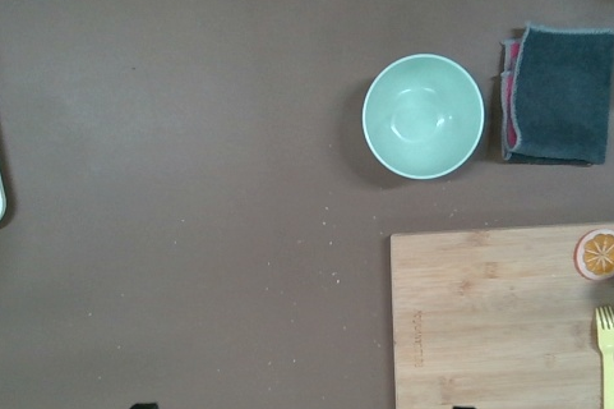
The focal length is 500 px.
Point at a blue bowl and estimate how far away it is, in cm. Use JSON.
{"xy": [423, 109], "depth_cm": 52.0}
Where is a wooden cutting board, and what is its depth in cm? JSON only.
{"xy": [494, 306], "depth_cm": 55.7}
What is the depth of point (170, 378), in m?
0.583
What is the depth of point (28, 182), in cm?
54.2
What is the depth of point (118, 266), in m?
0.560
